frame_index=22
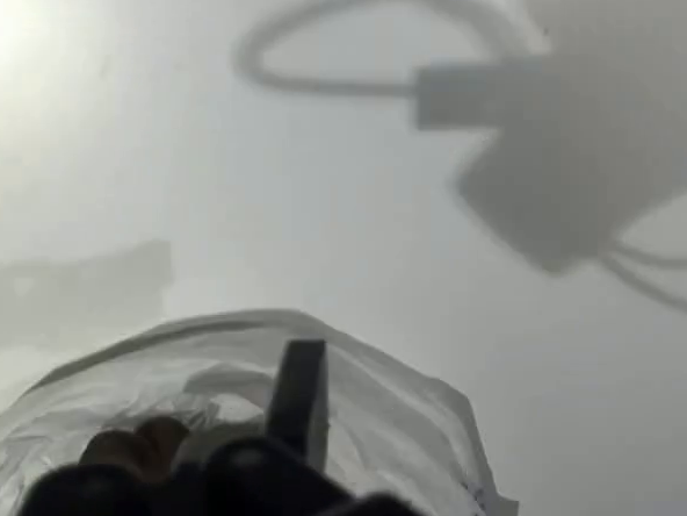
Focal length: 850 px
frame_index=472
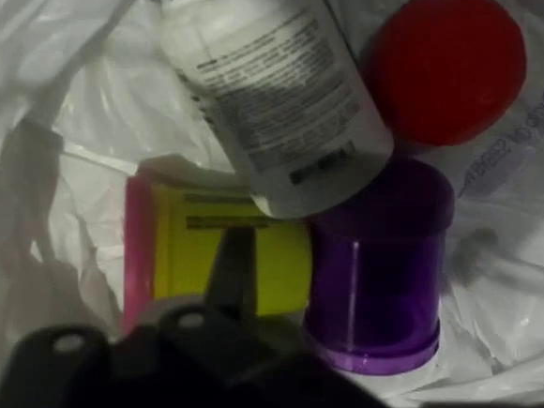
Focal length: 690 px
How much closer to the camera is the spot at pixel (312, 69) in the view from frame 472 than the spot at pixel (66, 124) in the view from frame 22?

27.2 centimeters

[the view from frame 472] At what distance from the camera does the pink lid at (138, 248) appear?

Roughly 19.7 centimeters

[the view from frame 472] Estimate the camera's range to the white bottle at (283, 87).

Roughly 16.5 centimeters

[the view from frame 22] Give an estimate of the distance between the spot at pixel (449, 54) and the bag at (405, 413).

Roughly 19.7 centimeters

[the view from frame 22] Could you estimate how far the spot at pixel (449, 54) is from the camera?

Roughly 44.8 centimeters

